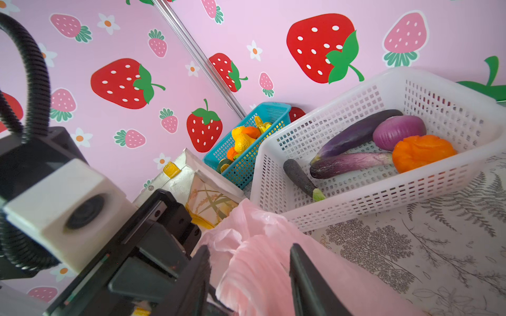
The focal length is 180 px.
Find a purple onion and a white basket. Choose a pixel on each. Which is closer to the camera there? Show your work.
Purple onion: at (399, 127), depth ~ 30.1 cm
White basket: at (380, 189), depth ~ 21.6 cm
Compare the depths: 21.6 < 30.1
Closer: white basket
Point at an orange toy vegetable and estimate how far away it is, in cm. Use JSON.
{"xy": [419, 150], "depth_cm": 25.9}
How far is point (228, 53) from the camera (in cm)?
68.2
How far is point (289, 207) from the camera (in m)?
0.411
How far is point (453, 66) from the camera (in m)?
0.325
